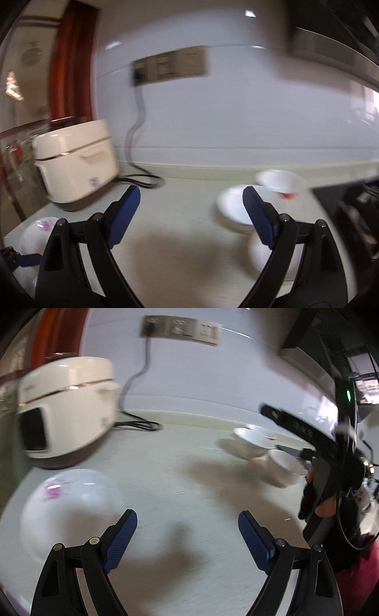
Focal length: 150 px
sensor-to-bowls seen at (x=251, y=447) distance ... 32.4 cm
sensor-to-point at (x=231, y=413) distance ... 49.2 cm
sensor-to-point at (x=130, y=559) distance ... 13.2 cm
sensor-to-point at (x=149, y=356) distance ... 34.5 cm
